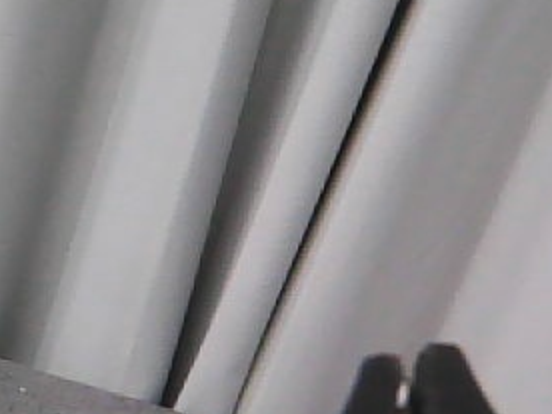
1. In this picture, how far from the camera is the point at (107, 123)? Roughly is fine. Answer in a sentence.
Relative to the camera, the point at (107, 123) sits at a depth of 694 millimetres.
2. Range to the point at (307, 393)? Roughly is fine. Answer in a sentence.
The camera is separated from the point at (307, 393) by 709 millimetres.
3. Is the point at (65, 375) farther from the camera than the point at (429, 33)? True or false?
True
